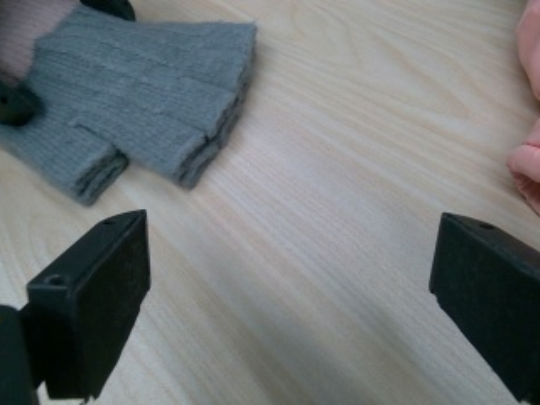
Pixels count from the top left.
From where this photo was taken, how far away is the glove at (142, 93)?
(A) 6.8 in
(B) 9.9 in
A
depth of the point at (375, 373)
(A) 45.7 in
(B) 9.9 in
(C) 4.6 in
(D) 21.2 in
C
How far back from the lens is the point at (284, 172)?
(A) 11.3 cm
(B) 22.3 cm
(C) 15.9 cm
C
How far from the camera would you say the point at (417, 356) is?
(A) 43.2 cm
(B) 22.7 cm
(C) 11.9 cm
C
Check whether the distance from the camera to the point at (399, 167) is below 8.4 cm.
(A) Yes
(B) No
B
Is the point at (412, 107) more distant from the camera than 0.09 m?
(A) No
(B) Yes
B
